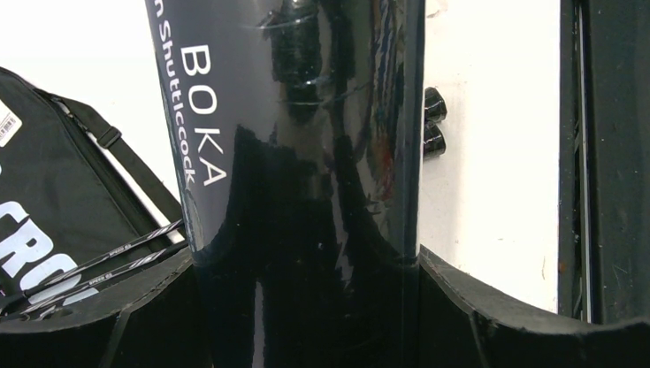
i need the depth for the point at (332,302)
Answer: I'd estimate 90mm.
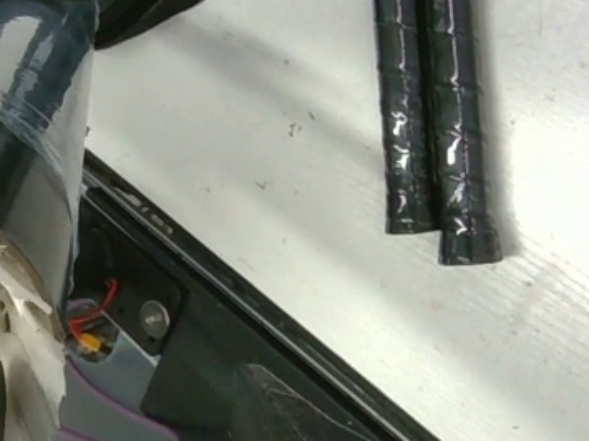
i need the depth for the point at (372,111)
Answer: I'd estimate 445mm.
